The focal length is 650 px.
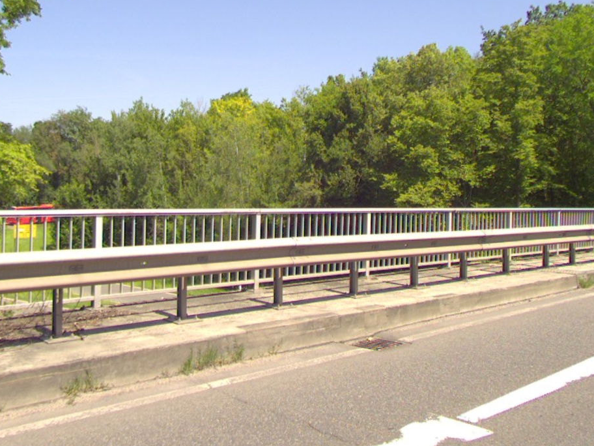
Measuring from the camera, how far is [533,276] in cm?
1073

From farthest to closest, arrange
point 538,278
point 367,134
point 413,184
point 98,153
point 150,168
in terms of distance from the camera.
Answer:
point 98,153 → point 150,168 → point 367,134 → point 413,184 → point 538,278

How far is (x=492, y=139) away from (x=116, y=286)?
121ft

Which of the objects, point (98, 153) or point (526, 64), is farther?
point (98, 153)

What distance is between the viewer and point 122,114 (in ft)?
228

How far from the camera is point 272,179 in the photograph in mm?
46658

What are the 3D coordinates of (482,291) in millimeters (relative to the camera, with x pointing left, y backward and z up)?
(-2447, -9144, -862)

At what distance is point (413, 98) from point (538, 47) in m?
8.48

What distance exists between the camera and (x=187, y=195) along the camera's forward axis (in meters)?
55.7

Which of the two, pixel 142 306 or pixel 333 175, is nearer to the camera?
pixel 142 306

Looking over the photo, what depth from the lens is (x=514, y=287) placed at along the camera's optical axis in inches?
386

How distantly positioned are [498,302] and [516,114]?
113ft

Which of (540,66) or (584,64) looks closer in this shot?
(540,66)

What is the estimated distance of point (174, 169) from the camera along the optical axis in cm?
6603

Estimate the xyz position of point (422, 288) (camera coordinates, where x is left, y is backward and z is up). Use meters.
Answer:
(-1.62, -8.90, -0.82)

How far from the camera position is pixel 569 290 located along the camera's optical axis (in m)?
11.0

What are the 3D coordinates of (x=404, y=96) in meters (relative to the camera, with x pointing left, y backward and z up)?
(-6.67, -41.84, 7.76)

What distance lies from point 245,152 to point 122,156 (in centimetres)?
2442

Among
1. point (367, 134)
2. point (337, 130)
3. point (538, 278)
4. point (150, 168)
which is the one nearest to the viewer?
point (538, 278)

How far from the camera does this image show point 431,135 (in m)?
37.8

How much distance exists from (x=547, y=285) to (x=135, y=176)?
53.4 meters

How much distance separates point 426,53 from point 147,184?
2947 cm

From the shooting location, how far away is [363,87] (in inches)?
1764
